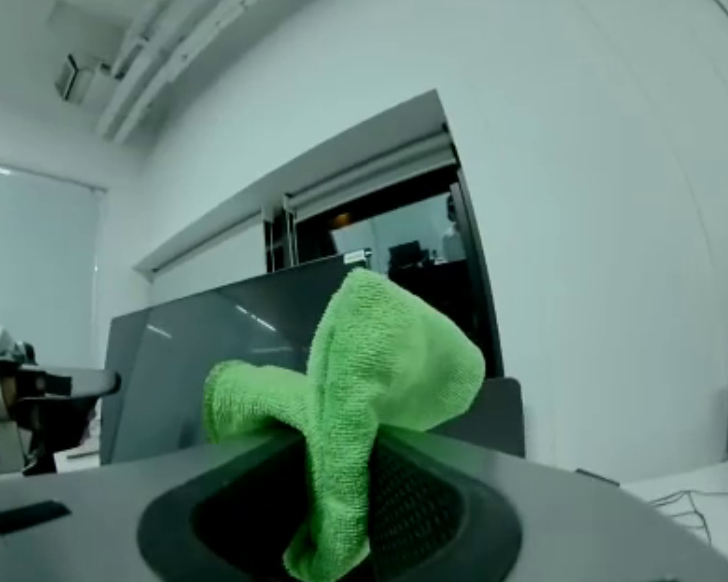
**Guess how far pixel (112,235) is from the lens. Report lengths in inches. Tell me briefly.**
Roughly 61.8 inches from the viewpoint.

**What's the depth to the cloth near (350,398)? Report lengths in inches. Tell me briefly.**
I'd say 3.6 inches.

